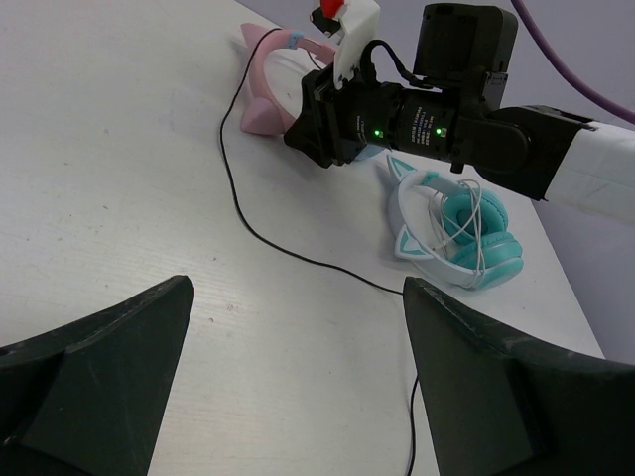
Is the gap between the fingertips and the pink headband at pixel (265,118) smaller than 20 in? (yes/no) yes
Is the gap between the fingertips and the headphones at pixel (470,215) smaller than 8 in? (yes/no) no
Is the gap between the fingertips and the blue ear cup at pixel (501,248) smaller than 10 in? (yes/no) no
